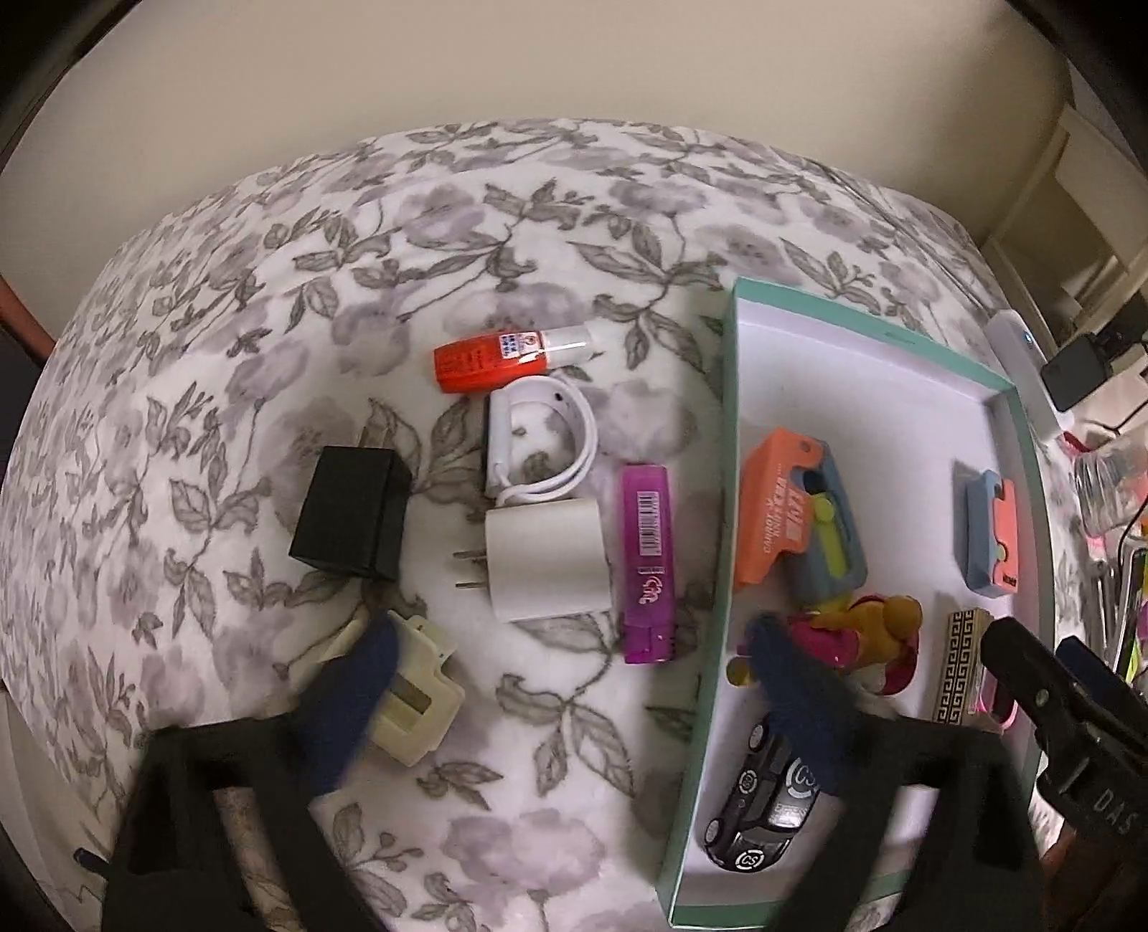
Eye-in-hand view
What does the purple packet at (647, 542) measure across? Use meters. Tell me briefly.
The purple packet at (647, 542) is roughly 0.019 m across.

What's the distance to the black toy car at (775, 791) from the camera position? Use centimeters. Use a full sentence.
The camera sees the black toy car at (775, 791) at a depth of 11.8 cm.

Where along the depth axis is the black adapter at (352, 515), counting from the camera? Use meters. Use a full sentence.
Looking through the camera, the black adapter at (352, 515) is about 0.156 m away.

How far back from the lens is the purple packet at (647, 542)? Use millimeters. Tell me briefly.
The purple packet at (647, 542) sits 169 mm from the camera.

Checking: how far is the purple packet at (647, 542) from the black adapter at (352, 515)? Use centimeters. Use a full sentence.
The estimated distance from the black adapter at (352, 515) to the purple packet at (647, 542) is 11.6 cm.

